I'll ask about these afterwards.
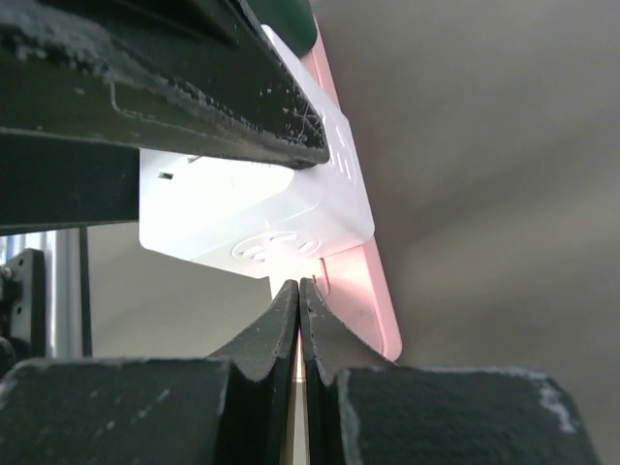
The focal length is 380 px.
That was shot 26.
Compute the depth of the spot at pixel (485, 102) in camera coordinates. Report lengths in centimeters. 16.0cm
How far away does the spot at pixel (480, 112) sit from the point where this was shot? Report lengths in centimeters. 16.0cm
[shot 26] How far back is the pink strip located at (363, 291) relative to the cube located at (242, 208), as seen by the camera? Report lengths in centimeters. 3.9cm
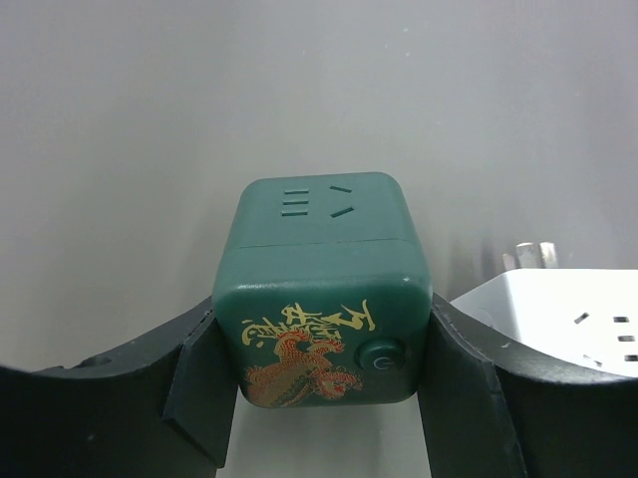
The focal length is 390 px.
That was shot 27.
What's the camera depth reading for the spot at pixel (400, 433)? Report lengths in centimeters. 16.8cm
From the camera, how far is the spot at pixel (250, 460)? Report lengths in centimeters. 16.0cm
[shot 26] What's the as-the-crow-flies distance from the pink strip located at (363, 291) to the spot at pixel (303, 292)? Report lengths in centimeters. 2.6cm
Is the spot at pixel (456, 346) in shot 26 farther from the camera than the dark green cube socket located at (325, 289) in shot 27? Yes
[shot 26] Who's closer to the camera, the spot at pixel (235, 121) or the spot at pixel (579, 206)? The spot at pixel (235, 121)
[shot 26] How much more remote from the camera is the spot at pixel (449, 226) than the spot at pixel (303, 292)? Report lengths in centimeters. 2.9cm
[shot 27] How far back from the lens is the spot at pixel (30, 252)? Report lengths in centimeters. 18.3cm
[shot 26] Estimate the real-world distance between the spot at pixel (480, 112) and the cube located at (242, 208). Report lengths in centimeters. 11.7cm
